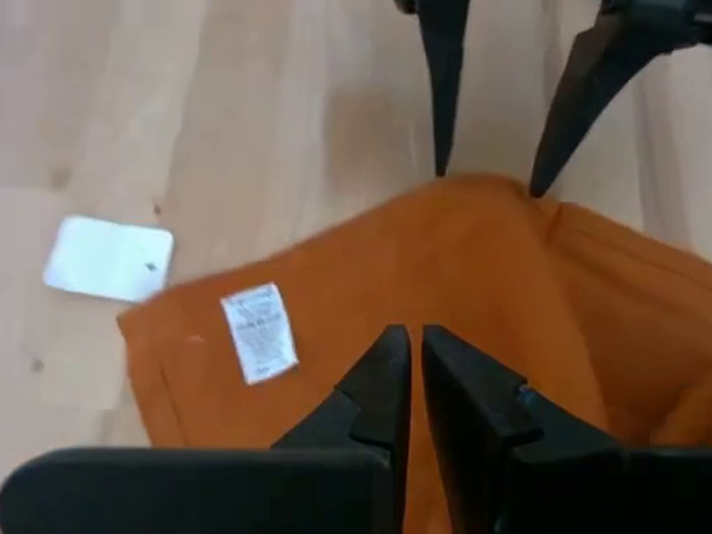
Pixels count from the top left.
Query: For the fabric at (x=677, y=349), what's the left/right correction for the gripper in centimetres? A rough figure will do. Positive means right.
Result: 13
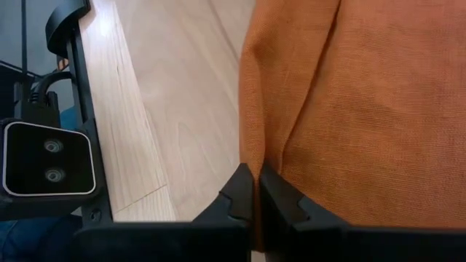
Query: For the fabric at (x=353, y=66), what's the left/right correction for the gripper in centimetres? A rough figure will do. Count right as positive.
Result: 4
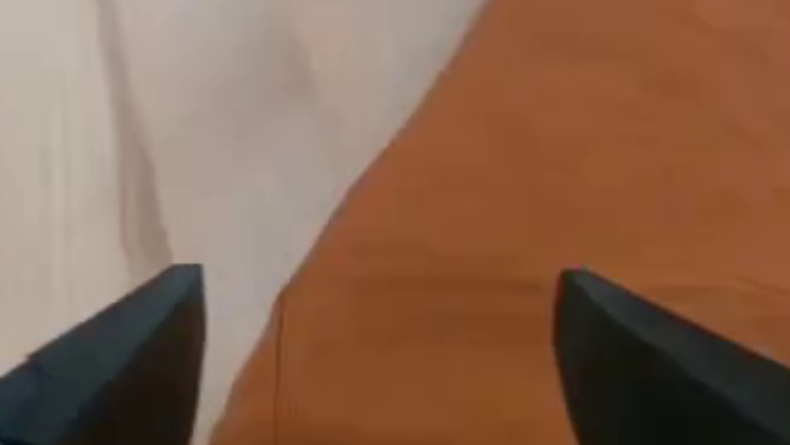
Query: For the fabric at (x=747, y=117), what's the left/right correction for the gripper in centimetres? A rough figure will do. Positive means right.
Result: 9
